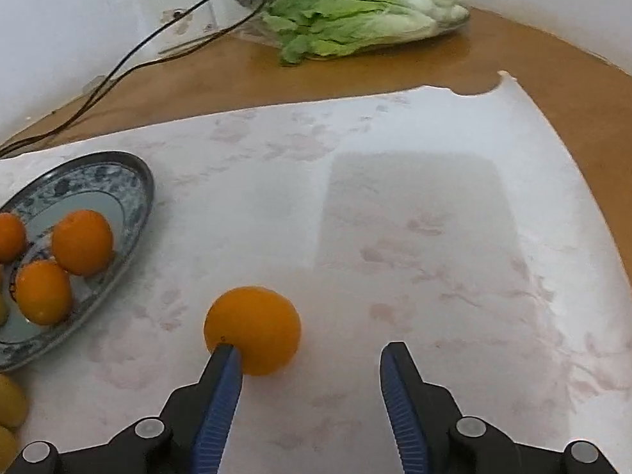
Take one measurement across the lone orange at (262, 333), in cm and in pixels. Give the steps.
Actual size ≈ 3.4 cm
Opposite edges: (212, 303), (296, 354)
Size in the image = √((296 - 212)² + (354 - 303)²) = 98 px
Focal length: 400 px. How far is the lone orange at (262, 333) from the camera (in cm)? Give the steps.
Distance from the camera = focal length × actual size / size in the image = 400 × 3.4 / 98 = 13.9 cm
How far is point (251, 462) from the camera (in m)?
0.125
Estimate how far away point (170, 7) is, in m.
0.424
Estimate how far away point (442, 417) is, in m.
0.083
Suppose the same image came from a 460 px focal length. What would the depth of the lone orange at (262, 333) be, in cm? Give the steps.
Distance from the camera = focal length × actual size / size in the image = 460 × 3.4 / 98 = 16.0 cm
